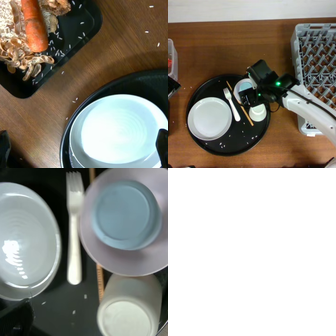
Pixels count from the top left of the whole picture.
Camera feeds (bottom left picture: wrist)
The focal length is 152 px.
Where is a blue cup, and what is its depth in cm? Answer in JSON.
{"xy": [127, 212], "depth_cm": 12.7}
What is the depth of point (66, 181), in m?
0.237
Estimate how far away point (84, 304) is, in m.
0.242
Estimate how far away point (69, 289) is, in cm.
24.8
